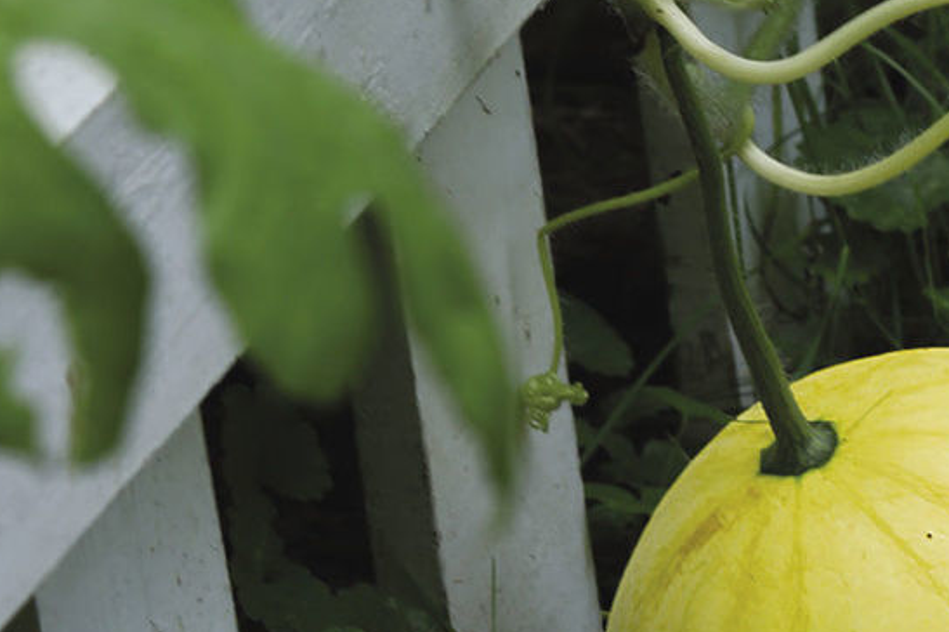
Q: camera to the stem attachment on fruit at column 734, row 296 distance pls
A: about 89.5 cm
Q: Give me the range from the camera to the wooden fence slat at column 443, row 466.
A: about 94.5 cm
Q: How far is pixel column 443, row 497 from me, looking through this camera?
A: about 94.7 cm
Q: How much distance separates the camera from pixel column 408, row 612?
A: about 94.1 cm
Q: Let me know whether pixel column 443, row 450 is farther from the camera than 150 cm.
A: no
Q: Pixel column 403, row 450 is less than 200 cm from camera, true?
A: yes
